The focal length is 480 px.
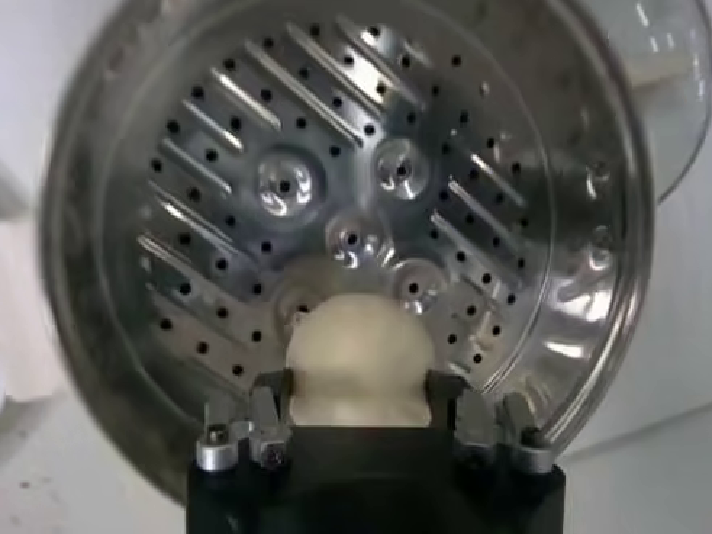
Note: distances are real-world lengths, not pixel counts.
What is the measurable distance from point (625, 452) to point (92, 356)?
54.5 cm

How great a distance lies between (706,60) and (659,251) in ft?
0.669

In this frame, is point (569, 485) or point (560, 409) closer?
point (560, 409)

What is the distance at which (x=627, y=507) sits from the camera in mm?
452

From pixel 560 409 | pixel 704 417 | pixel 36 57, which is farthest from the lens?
pixel 704 417

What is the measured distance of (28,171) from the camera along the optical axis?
33.9 cm

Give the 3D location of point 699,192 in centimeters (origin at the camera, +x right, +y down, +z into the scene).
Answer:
(37.8, -8.2, 53.6)

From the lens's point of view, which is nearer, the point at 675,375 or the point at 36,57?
the point at 36,57

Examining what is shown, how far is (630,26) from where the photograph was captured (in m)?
0.479

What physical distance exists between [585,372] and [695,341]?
412mm

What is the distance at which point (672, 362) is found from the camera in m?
0.559

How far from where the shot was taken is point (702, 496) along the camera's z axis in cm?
45.2

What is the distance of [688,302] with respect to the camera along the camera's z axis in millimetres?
553

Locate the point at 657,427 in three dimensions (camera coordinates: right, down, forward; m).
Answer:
(0.348, 0.185, 0.559)

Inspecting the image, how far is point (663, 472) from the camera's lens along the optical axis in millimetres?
490

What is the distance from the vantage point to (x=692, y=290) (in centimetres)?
55.3

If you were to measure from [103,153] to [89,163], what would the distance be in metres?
0.011
